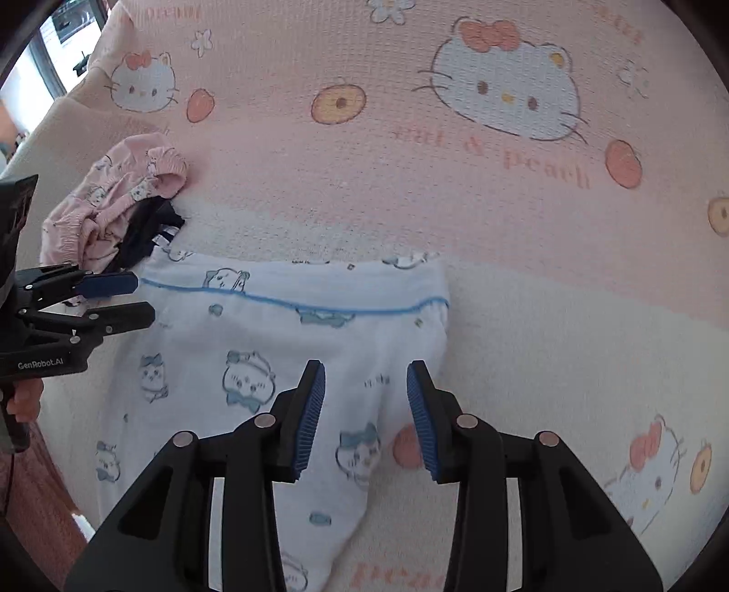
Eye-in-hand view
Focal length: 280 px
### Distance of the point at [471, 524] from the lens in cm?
Around 4.1 centimetres

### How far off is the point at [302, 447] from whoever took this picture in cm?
Around 7.0 centimetres

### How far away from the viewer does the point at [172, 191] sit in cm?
Around 24.1 centimetres

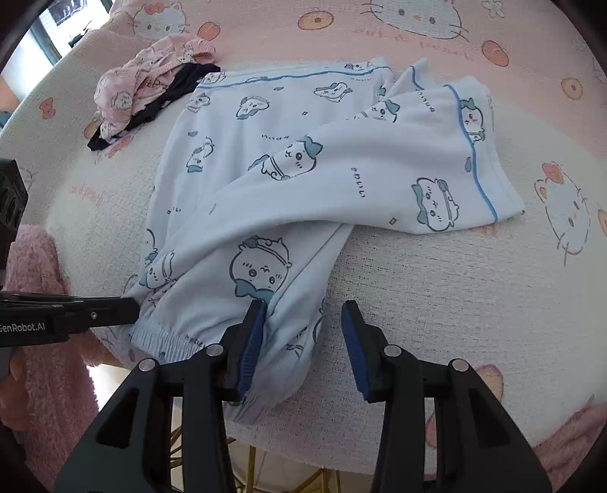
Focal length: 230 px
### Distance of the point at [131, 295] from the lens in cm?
Around 12.6 centimetres

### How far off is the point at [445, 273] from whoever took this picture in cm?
Around 11.8 centimetres

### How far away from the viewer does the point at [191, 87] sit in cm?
Around 25.1 centimetres

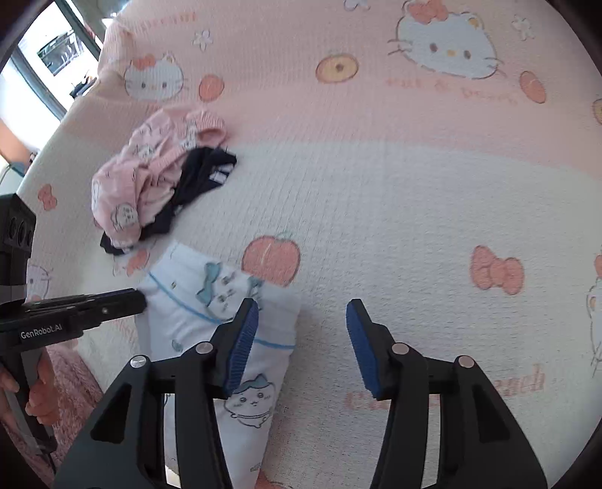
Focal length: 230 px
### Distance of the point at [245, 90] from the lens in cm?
Around 34.6 centimetres

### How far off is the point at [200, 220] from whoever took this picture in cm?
Around 23.9 centimetres

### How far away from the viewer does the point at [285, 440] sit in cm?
Around 11.7 centimetres

